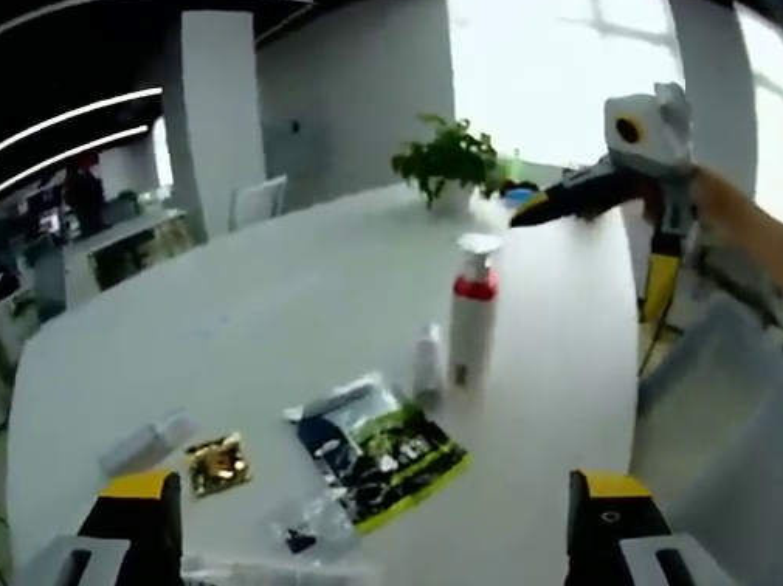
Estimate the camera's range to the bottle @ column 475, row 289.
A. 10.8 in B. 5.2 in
A.
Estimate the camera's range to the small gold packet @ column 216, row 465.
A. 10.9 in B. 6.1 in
A.
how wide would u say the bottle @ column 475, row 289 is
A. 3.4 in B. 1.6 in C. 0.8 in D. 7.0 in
B.
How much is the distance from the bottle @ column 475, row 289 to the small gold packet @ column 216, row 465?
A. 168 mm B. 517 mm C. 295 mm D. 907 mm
C.
